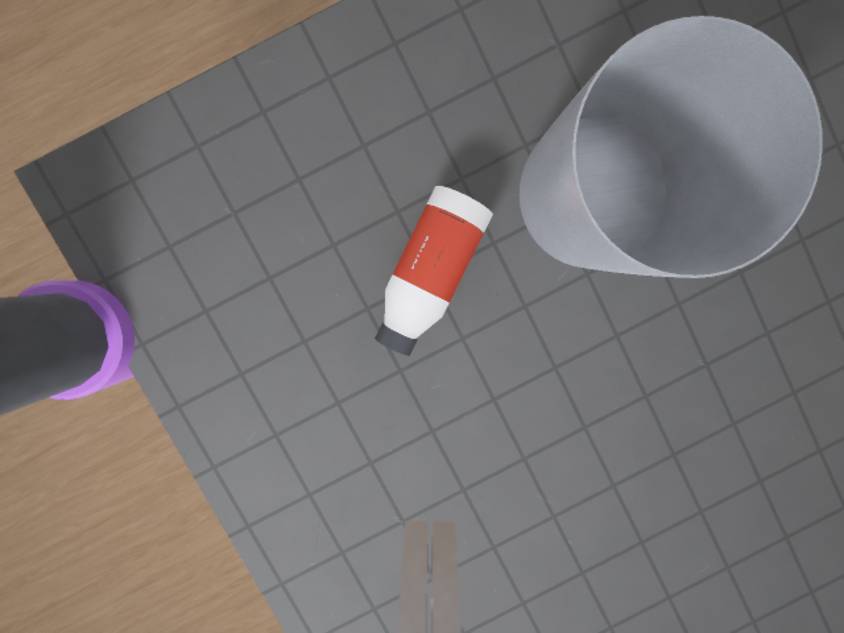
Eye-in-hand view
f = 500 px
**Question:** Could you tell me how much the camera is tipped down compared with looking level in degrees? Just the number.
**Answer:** 84

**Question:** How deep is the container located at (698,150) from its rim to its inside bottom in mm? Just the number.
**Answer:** 141

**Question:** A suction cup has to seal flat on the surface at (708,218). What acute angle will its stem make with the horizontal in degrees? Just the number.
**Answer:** 3

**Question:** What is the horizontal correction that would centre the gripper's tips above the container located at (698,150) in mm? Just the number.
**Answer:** 194

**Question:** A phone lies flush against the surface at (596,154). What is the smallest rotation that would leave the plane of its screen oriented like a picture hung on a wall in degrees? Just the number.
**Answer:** 90

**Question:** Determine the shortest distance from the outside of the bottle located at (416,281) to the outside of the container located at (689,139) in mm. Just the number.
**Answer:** 27

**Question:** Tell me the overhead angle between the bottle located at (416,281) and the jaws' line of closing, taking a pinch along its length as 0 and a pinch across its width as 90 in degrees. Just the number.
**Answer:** 64

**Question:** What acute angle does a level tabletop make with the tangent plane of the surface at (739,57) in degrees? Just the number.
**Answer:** 88

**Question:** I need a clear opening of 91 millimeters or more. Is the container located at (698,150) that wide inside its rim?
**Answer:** yes

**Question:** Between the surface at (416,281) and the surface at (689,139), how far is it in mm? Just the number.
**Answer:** 219

